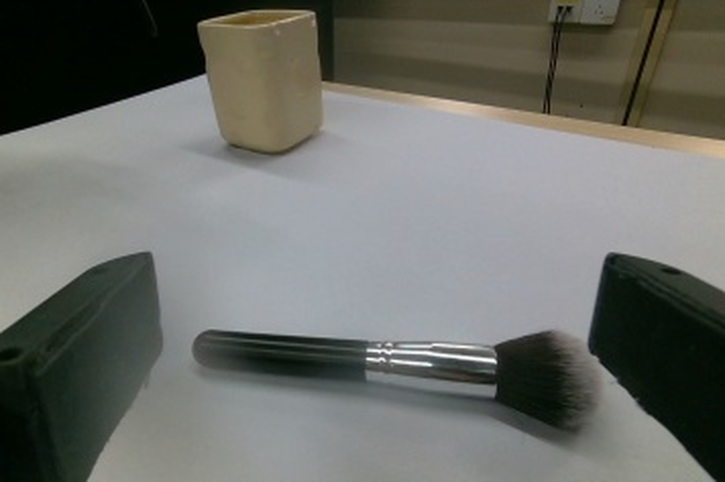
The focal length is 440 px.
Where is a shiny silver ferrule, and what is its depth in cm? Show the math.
Position in the image: (440, 367)
Edges: (366, 362), (496, 371)
Size in pixels = √((496 − 366)² + (371 − 362)²) = 130 px
True size ≈ 5.0 cm
Distance from the camera = focal length × true size ÷ size in pixels = 440 × 5.0 ÷ 130 = 16.9 cm
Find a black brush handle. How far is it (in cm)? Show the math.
Position in the image: (269, 354)
Edges: (194, 348), (364, 360)
Size in pixels = √((364 − 194)² + (360 − 348)²) = 170 px
True size ≈ 7.6 cm
Distance from the camera = focal length × true size ÷ size in pixels = 440 × 7.6 ÷ 170 = 19.7 cm
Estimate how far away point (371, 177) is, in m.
0.348
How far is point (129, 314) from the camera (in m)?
0.078
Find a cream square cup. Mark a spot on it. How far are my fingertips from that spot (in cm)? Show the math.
Where the fingertips would meet: pixel (368, 262), depth ≈ 11.2 cm
Cream square cup: pixel (259, 43), depth ≈ 34.1 cm
Forward = object depth − fingertip depth = 34.1 − 11.2 = 22.9 cm
Right of the fingertips ≈ -6.6 cm
Down from the fingertips ≈ -15.6 cm
Distance = √(forward² + right² + down²) = √(22.9² + (-6.6)² + (-15.6)²) = 28.5 cm
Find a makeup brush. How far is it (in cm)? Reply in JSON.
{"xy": [536, 371], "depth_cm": 16.1}
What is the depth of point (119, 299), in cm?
7.5
